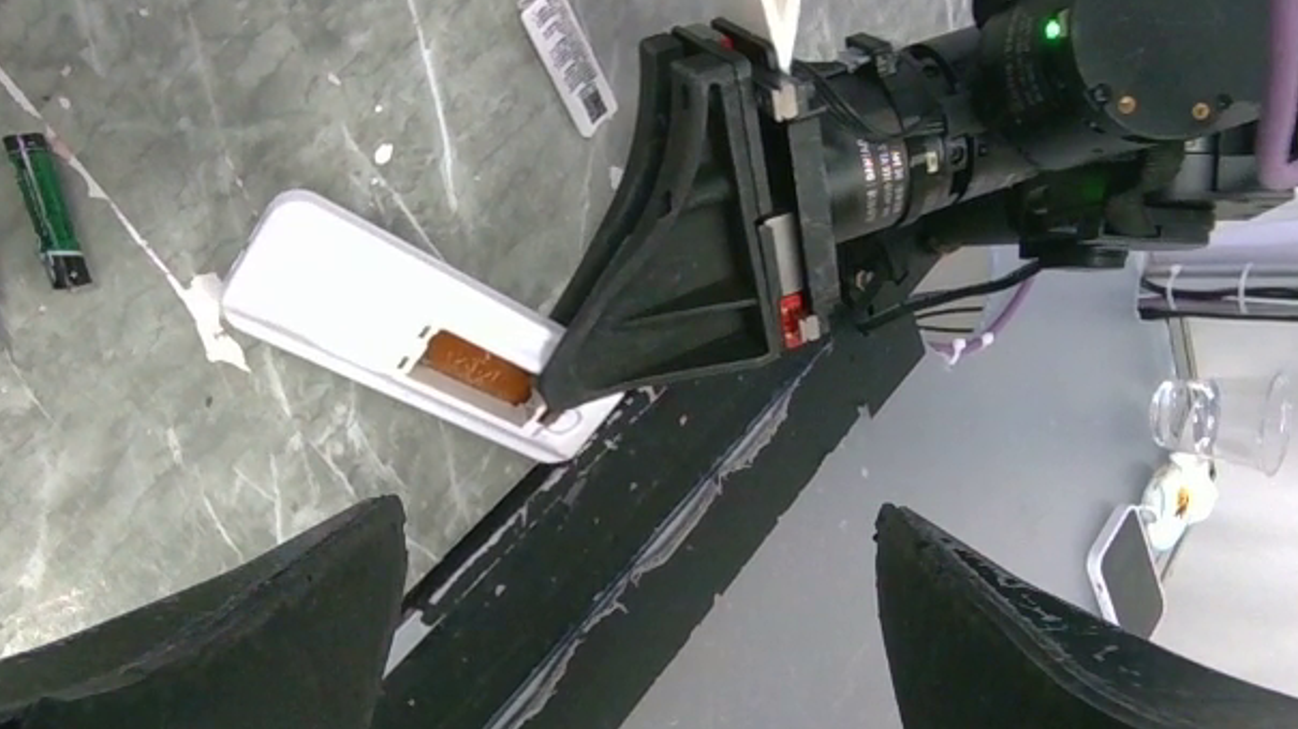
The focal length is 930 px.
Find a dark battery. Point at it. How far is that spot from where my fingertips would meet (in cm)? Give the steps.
Where the fingertips would meet: at (637, 522), depth ≈ 14.9 cm
Dark battery: at (31, 151), depth ≈ 25.0 cm
Forward = object depth - fingertip depth = 25.0 - 14.9 = 10.1 cm
Right of the fingertips ≈ -17.0 cm
Down from the fingertips ≈ -8.9 cm
Distance = sqrt(forward^2 + right^2 + down^2) = sqrt(10.1^2 + (-17.0)^2 + (-8.9)^2) = 21.7 cm
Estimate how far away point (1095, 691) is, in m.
0.075
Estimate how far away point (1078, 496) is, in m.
0.735
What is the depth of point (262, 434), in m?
0.308
